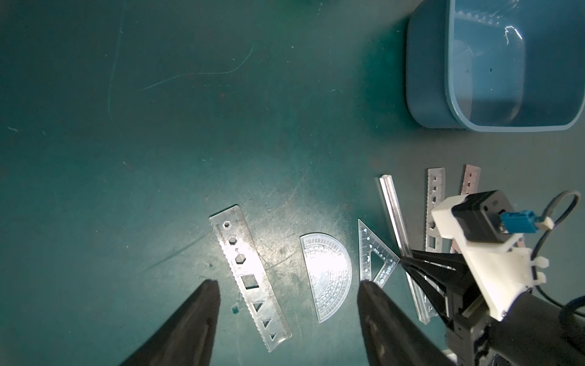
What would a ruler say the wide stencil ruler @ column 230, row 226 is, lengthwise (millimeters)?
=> 160 mm.
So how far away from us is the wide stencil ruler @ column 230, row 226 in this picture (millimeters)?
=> 208 mm.
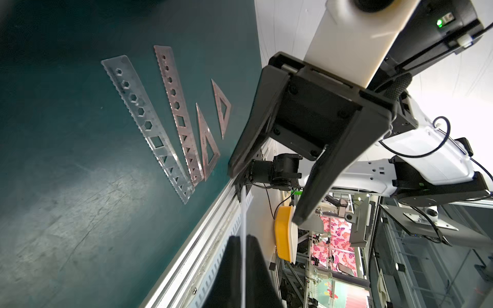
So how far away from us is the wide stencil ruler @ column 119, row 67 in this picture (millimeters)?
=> 189 mm.
